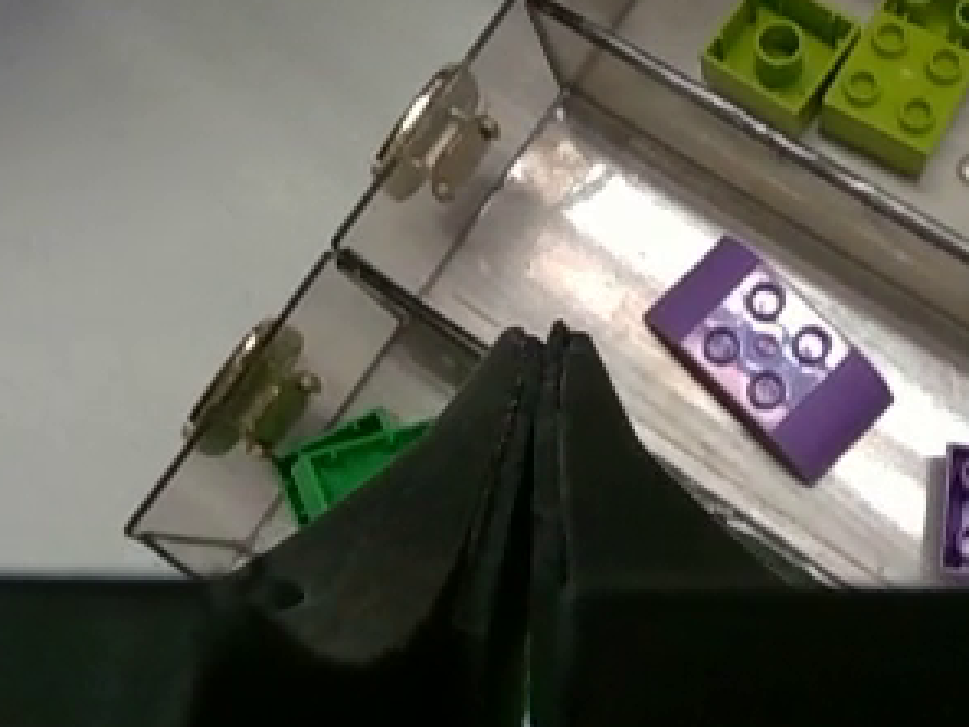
Suppose the image is mirrored top-to-bottom; is the purple lego near (741, 329) then positioned lower in it than the green lego near (777, 50)? Answer: no
Suppose a toy car drives from the green lego near (777, 50) straight to the photo's right side. Does it have to cross the middle of the photo? Answer: no
If the green lego near (777, 50) were dragged vertically to the bottom of the photo, would the bottom-left quarter contain it? Answer: no
